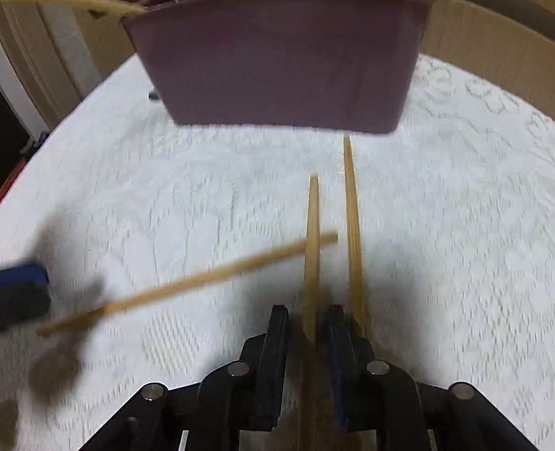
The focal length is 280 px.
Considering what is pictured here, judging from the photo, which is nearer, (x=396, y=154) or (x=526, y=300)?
(x=526, y=300)

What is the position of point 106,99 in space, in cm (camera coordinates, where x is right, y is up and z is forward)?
(-21.8, 15.9, 28.5)

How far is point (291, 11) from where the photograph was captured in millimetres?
111

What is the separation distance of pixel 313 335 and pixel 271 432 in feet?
0.163

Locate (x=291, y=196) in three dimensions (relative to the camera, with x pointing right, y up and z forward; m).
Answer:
(0.008, 0.016, 0.162)

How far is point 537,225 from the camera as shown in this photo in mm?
126

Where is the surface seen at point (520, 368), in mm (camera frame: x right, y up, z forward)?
(121, -72, 89)

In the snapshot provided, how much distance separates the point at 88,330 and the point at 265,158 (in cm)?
15.6

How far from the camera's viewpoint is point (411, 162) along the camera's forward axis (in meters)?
0.163

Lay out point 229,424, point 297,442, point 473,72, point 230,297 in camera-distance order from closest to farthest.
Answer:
point 229,424
point 297,442
point 230,297
point 473,72

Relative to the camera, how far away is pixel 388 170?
162 mm

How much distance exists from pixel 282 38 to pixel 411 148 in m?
0.108

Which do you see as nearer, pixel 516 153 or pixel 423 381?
pixel 423 381

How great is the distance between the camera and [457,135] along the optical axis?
17.2 centimetres

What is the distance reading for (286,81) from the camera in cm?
15.6

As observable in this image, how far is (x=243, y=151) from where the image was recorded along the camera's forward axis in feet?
0.613

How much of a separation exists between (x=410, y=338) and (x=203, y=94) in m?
0.193

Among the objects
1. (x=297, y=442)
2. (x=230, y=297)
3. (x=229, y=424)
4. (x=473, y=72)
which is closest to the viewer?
(x=229, y=424)

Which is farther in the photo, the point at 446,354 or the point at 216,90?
the point at 216,90

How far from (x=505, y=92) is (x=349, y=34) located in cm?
19.6

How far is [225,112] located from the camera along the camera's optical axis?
0.188 m

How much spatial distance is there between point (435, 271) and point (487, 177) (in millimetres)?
87

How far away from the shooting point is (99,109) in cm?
27.4
